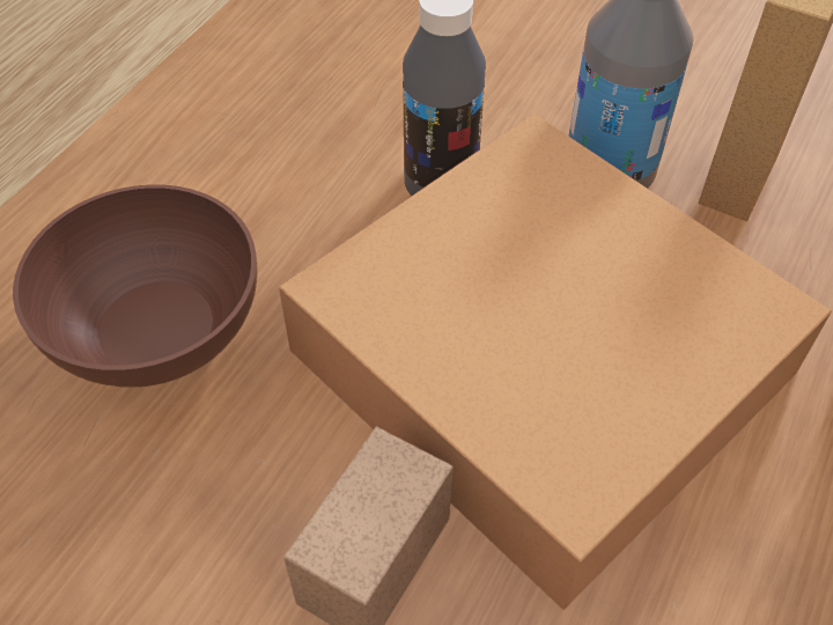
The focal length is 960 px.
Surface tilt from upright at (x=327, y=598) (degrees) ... 0 deg
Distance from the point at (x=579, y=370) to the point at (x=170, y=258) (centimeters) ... 26.4 cm
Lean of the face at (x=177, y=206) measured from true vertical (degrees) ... 13 deg
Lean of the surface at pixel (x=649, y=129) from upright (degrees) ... 0 deg
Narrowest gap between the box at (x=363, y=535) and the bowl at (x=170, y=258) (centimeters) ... 10.3 cm
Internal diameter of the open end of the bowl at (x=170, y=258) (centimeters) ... 12.7 cm
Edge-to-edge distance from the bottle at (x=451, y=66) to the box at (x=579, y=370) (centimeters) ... 1.5 cm
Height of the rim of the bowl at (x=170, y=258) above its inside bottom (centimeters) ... 5.1 cm
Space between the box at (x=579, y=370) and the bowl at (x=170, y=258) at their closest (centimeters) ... 1.6 cm
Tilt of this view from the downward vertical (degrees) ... 37 deg
